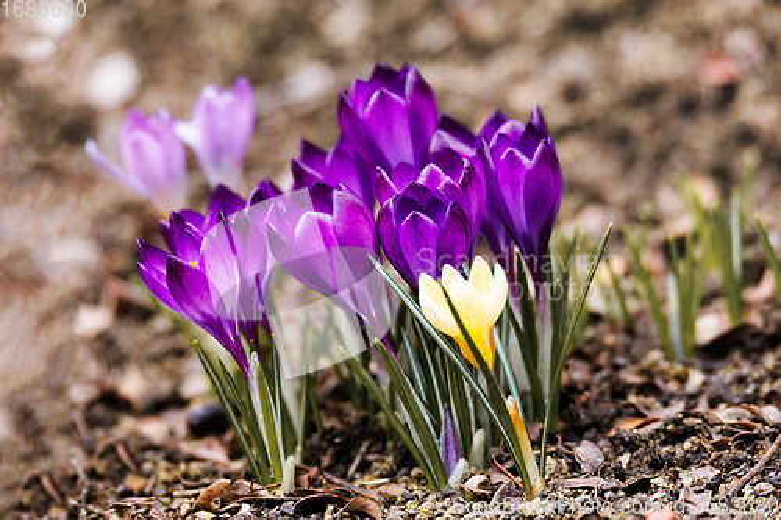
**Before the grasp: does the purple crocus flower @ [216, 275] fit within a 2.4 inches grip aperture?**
Yes

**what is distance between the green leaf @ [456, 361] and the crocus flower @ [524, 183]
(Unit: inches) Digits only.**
2.3

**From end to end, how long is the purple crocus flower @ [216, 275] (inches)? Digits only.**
2.0

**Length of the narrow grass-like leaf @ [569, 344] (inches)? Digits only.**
3.0

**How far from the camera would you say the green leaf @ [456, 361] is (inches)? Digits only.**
12.5

